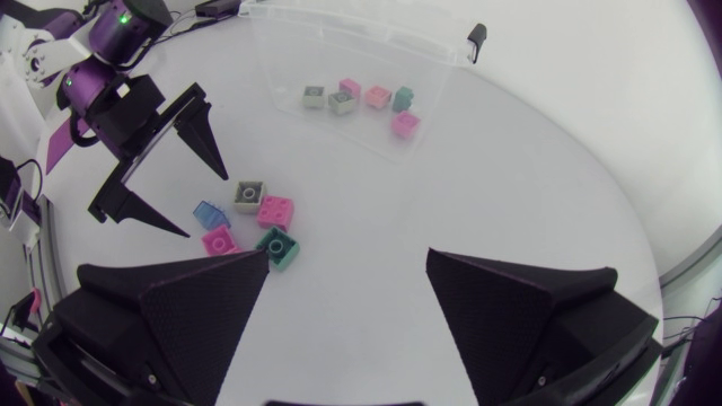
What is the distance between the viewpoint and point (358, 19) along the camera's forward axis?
19.3cm

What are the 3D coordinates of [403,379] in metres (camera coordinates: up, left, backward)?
(-0.173, -0.048, -0.184)

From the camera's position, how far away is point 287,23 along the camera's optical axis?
0.751ft

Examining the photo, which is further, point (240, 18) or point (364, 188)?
point (240, 18)

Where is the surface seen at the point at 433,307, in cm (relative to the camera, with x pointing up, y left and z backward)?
(-11.6, -8.2, -22.6)

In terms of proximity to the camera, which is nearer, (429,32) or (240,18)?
(429,32)

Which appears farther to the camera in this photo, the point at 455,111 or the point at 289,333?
the point at 455,111

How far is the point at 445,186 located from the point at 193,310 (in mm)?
311

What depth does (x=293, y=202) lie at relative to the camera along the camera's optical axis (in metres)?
0.288

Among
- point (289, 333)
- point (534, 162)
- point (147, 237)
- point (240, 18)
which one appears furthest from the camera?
point (240, 18)

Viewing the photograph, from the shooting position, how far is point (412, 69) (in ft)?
0.687

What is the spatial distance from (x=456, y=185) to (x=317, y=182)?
0.179 m

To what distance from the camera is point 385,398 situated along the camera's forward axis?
0.565ft

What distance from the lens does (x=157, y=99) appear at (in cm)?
13.5

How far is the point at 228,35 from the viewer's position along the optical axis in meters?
0.604

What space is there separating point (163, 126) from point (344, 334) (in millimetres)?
254

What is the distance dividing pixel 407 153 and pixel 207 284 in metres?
0.314

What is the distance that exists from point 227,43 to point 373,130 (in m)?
0.547

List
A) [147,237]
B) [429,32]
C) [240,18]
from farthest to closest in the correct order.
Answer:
1. [240,18]
2. [429,32]
3. [147,237]

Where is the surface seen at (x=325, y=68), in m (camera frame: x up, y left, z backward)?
(0.139, 0.029, -0.269)

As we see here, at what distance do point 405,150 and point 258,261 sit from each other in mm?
285

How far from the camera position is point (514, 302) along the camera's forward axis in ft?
0.154

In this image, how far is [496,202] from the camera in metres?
0.307
